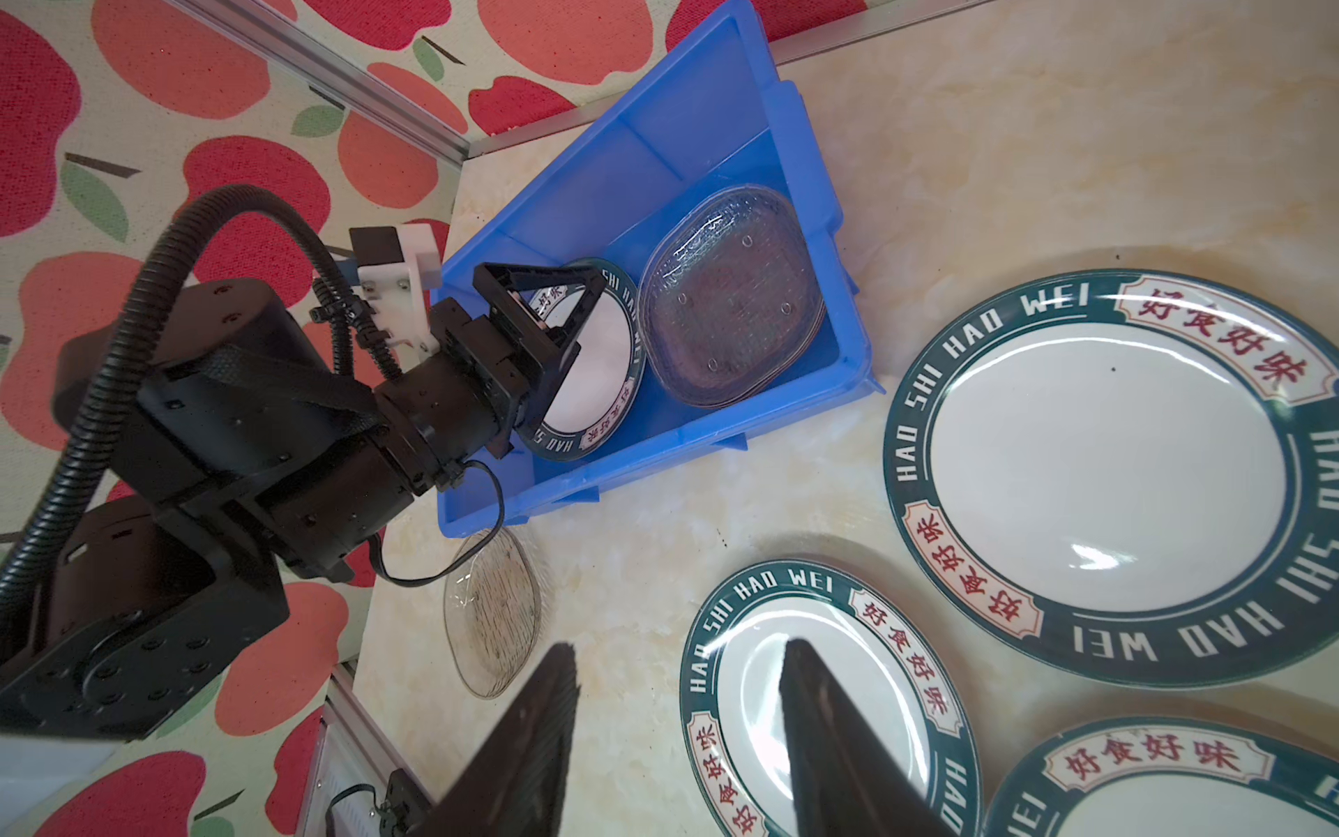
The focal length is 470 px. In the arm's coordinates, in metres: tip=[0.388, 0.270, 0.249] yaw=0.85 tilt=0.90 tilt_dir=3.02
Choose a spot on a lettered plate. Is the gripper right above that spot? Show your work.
Lettered plate: pixel (1151, 777)
Going straight down, the gripper lands at: (898, 568)
Error right in the image ~ 0.095 m
Error up in the image ~ -0.079 m
Image right, in the arm's axes = (cos(yaw), sin(yaw)) = (cos(0.85), sin(0.85)) = (0.660, 0.751)
Image up, in the arm's axes = (-sin(yaw), cos(yaw)) = (-0.751, 0.660)
Move = error right * image right + error up * image up = 0.095 * (0.660, 0.751) + (-0.079) * (-0.751, 0.660) = (0.122, 0.019) m
Goal = tip + move = (0.388, 0.270) + (0.122, 0.019) = (0.510, 0.289) m
Distance to move = sqrt(0.122**2 + 0.019**2) = 0.123 m
Lined up (within 0.02 m)? 0.123 >= 0.02, so no
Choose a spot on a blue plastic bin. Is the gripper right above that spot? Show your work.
Blue plastic bin: pixel (708, 126)
Going straight down, the gripper lands at: (898, 568)
Error right in the image ~ -0.091 m
Error up in the image ~ 0.299 m
Image right, in the arm's axes = (cos(yaw), sin(yaw)) = (cos(0.85), sin(0.85)) = (0.660, 0.751)
Image up, in the arm's axes = (-sin(yaw), cos(yaw)) = (-0.751, 0.660)
Move = error right * image right + error up * image up = -0.091 * (0.660, 0.751) + 0.299 * (-0.751, 0.660) = (-0.285, 0.129) m
Goal = tip + move = (0.388, 0.270) + (-0.285, 0.129) = (0.103, 0.399) m
Distance to move = sqrt((-0.285)**2 + 0.129**2) = 0.313 m
Lined up (within 0.02 m)? 0.313 >= 0.02, so no
